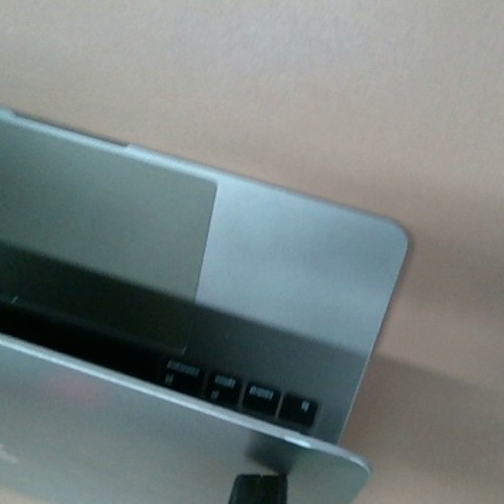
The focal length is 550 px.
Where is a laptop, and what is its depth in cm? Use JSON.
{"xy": [102, 327], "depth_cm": 26.5}
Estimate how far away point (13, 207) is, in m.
0.25
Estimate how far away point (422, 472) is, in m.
0.28
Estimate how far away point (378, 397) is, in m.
0.27
